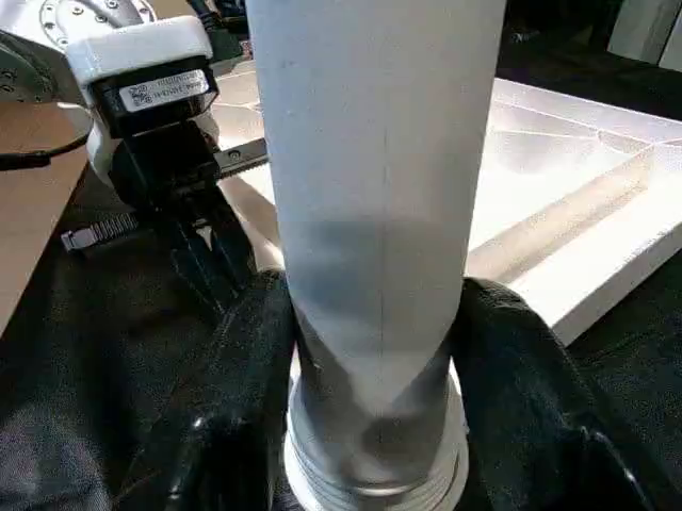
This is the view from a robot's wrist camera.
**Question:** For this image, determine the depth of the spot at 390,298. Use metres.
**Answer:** 0.063m

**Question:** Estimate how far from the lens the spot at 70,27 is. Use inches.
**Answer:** 8.1in

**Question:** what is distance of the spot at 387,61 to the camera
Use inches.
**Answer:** 1.8in

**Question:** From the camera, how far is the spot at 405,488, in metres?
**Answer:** 0.084m

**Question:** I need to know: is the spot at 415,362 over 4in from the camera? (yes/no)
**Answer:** no

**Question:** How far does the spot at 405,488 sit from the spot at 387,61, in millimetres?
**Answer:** 78mm

